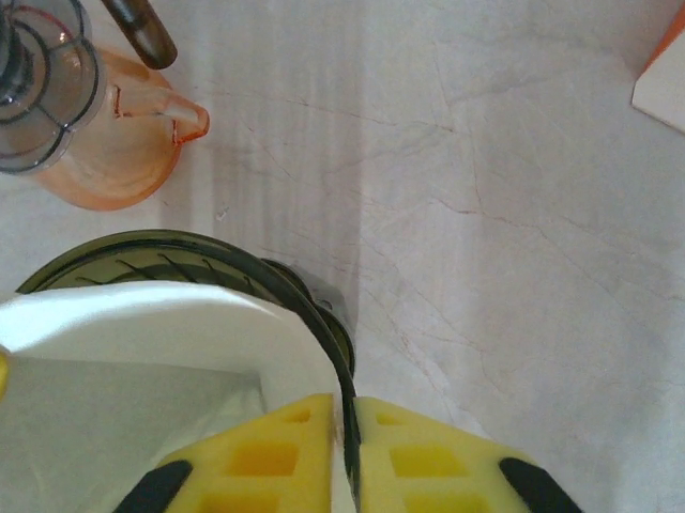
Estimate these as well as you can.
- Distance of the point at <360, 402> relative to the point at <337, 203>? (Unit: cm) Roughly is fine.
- About 20 centimetres.
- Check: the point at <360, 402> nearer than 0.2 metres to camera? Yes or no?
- Yes.
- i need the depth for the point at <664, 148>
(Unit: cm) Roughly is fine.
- About 26 centimetres.
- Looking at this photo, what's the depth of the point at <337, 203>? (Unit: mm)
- About 276 millimetres.
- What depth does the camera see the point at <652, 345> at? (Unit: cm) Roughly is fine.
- About 26 centimetres.
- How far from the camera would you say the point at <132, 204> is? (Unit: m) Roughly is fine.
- About 0.27 metres.
